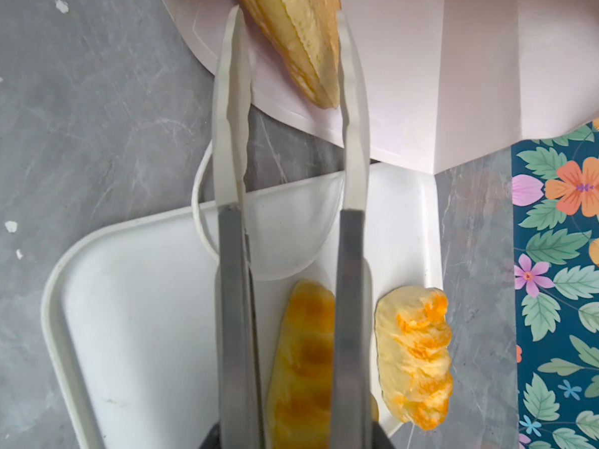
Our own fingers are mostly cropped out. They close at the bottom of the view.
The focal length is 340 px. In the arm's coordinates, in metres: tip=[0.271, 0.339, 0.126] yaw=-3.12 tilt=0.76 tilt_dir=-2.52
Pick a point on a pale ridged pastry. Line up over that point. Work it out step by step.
Pale ridged pastry: pixel (290, 22)
Going straight down, the gripper lands at: (161, 337)
Offset right in the image ≈ 0.044 m
Offset up in the image ≈ 0.142 m
Image right, in the arm's axes = (cos(yaw), sin(yaw)) = (cos(-3.12), sin(-3.12)) = (-1.000, -0.022)
Image up, in the arm's axes = (-sin(yaw), cos(yaw)) = (0.022, -1.000)
Move = offset right × image right + offset up × image up = 0.044 × (-1.000, -0.022) + 0.142 × (0.022, -1.000) = (-0.041, -0.143) m
New position = tip + move = (0.271, 0.339) + (-0.041, -0.143) = (0.230, 0.196) m
Length of the move = √((-0.041)² + (-0.143)²) = 0.149 m
Lined up before moving (within 0.02 m)? 0.149 ≥ 0.02, so no
